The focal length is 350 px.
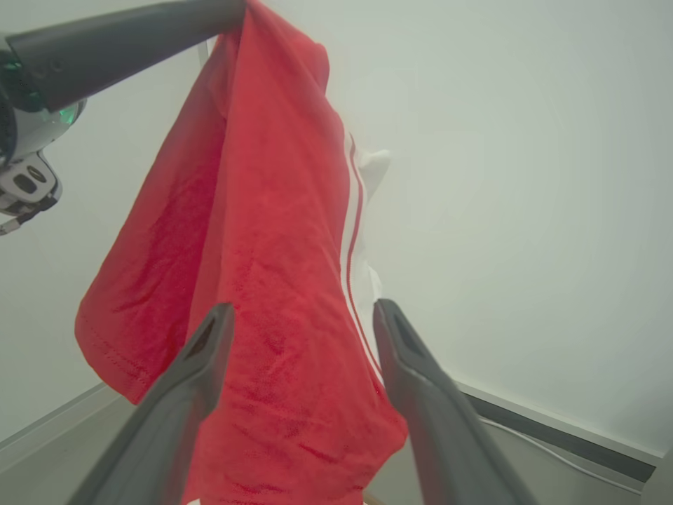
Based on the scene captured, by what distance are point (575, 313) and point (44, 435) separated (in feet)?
3.378

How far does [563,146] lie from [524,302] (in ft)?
0.849

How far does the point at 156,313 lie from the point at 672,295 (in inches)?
26.52

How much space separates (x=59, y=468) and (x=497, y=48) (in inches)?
42.79

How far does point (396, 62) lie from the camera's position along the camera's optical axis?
634 millimetres

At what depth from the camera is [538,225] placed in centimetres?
59.1

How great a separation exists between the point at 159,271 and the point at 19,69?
9.6 cm

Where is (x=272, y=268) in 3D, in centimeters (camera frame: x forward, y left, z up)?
(14.1, 2.7, -0.7)

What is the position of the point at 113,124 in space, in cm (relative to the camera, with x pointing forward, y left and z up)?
(64.9, 43.5, 25.1)

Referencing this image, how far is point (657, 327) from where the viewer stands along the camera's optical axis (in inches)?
21.42

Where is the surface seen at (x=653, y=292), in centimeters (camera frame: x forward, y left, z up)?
(53.5, -45.8, -5.8)

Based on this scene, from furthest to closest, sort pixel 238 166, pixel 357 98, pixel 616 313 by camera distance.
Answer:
pixel 357 98
pixel 616 313
pixel 238 166

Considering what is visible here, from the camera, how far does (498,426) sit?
0.722m

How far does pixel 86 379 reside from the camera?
66.8 centimetres

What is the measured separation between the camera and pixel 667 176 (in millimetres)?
492

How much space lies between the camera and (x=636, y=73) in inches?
18.93

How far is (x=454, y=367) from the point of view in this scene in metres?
0.752

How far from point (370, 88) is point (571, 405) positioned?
68.4 centimetres

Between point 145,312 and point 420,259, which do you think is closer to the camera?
point 145,312

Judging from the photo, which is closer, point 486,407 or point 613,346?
point 613,346

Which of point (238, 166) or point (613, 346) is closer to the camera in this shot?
point (238, 166)

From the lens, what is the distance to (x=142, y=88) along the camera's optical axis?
2.267ft

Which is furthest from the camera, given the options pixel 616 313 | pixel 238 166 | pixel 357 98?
pixel 357 98
